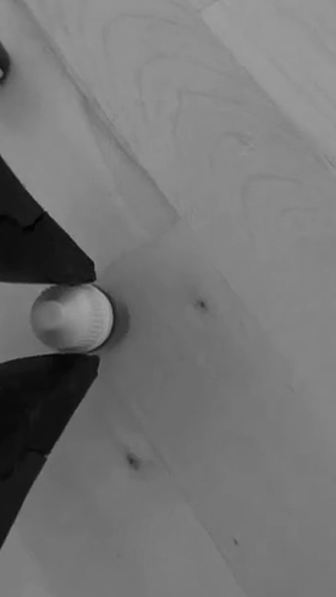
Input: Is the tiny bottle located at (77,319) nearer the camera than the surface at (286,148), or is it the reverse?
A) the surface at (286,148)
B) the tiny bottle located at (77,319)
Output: B
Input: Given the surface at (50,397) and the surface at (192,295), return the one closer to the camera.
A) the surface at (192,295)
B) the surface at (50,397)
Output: B
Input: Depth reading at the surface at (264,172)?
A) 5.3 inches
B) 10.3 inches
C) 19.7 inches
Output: A
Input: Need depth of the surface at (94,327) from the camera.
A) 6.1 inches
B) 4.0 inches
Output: B
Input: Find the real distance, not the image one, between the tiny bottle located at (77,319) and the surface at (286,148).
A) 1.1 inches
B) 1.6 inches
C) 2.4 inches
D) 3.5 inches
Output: D
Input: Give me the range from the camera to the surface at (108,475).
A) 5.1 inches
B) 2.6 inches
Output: A
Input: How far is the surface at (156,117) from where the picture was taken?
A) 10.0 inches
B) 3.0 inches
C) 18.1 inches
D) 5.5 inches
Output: D
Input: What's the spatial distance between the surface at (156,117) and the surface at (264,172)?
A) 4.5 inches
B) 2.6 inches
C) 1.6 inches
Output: C
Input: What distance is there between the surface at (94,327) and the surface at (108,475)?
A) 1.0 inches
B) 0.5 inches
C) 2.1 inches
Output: C
